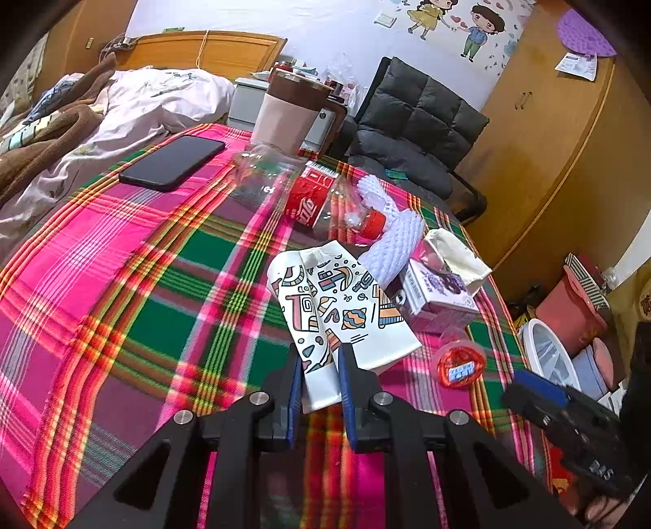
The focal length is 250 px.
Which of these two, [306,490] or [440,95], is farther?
[440,95]

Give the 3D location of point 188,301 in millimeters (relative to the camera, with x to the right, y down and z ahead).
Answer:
(-83, 11, 139)

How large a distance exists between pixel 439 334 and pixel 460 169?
1.078 m

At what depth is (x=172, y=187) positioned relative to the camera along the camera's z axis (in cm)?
20.5

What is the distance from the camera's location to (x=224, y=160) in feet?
0.914

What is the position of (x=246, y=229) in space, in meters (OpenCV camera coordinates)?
(-0.066, -0.048, 0.205)

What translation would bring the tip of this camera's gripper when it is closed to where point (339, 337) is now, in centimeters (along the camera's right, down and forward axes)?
(0.9, -0.7, 0.0)

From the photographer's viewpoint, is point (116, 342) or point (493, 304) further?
point (493, 304)

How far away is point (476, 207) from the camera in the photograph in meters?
0.693

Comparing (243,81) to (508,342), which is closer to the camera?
(508,342)

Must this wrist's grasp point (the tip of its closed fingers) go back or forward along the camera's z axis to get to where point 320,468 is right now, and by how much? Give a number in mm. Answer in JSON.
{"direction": "back", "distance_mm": 28}

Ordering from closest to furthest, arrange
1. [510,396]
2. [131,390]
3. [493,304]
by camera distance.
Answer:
[131,390] → [510,396] → [493,304]

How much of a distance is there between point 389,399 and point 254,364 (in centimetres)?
8.1

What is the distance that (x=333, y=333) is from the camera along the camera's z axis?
0.131 metres

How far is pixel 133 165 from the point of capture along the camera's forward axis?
0.201 meters

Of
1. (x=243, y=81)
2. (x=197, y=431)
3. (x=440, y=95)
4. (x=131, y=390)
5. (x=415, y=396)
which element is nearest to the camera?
(x=197, y=431)

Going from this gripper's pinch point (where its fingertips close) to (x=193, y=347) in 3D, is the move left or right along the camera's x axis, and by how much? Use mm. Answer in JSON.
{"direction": "left", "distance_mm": 71}

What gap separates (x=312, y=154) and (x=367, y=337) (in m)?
0.365

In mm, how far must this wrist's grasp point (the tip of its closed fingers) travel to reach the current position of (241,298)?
64

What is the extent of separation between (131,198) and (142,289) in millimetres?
115

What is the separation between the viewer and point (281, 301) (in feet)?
0.386

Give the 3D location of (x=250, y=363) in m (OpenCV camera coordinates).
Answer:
(-0.040, 0.044, 0.130)

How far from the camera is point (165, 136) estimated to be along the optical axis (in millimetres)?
535

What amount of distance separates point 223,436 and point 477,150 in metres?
1.220

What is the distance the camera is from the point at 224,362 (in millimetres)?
124

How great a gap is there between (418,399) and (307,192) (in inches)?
7.24

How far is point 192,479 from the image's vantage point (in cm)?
4.7
